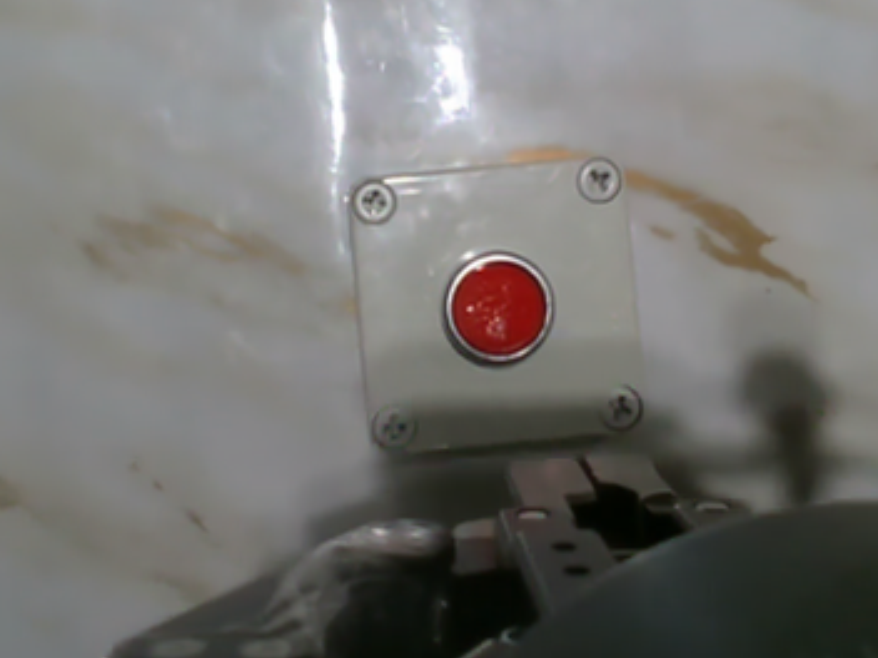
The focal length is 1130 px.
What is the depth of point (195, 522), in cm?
38.1
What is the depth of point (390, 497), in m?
0.381
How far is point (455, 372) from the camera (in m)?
0.295
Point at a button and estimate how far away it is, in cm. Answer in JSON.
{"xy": [502, 305], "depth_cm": 29.1}
